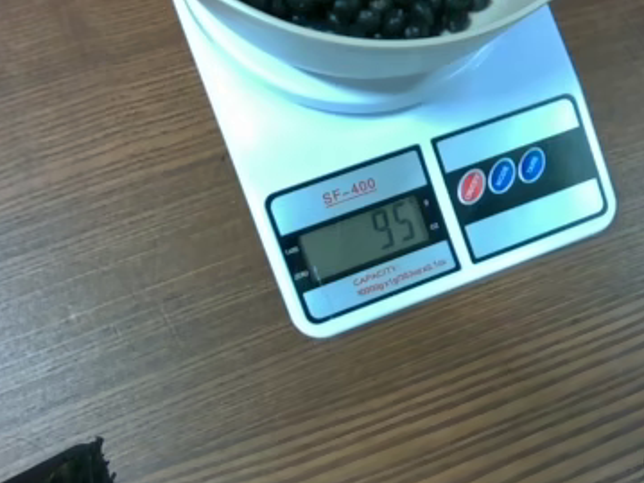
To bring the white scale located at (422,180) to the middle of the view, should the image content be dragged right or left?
left
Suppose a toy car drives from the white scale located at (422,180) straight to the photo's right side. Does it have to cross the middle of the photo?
no
